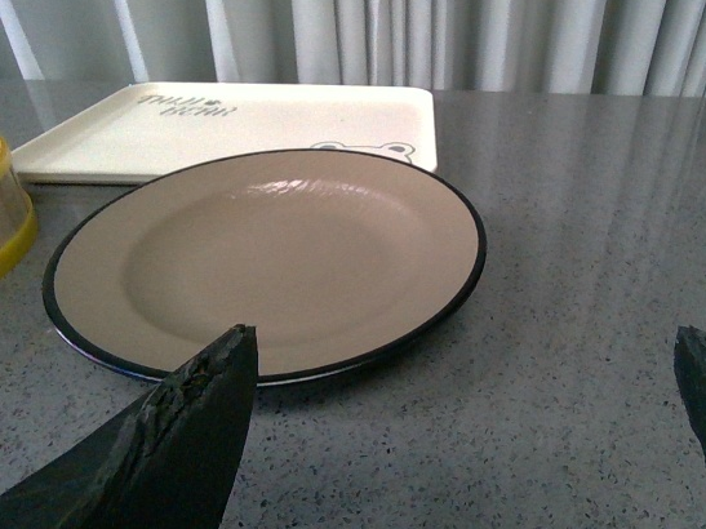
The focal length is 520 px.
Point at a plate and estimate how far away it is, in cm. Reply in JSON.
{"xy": [342, 252], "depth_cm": 32.6}
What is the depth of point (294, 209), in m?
0.35
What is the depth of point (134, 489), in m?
0.06
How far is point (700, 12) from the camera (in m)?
0.65
